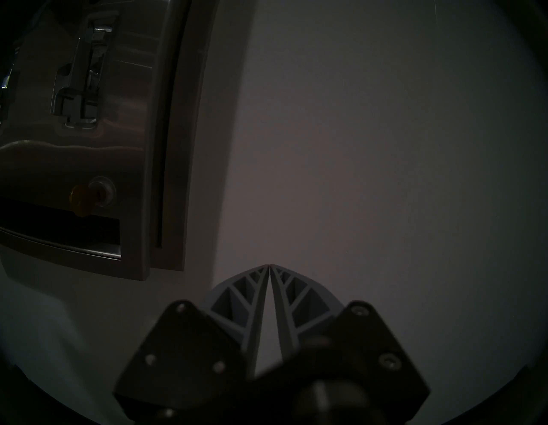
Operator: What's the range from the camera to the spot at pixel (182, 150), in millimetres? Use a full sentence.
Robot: The spot at pixel (182, 150) lies at roughly 185mm from the camera.
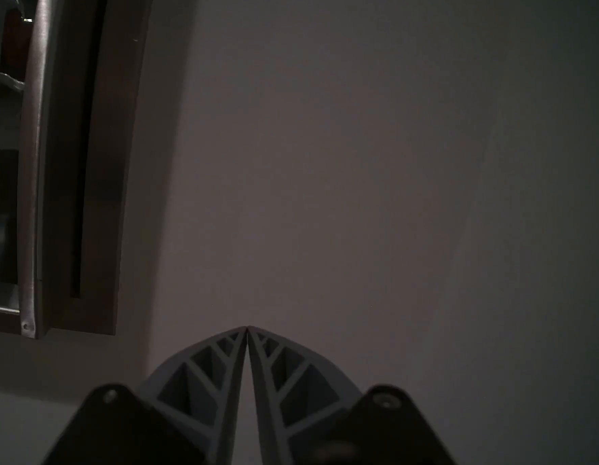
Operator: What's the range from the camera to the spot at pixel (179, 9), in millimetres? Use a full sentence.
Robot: The spot at pixel (179, 9) lies at roughly 182mm from the camera.
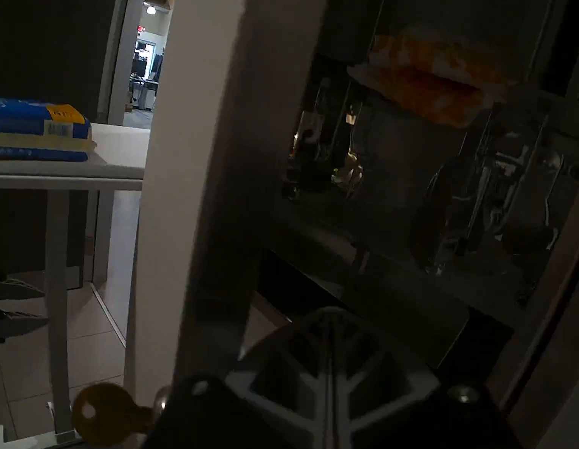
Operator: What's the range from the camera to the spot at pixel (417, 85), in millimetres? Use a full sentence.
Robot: The spot at pixel (417, 85) lies at roughly 208mm from the camera.
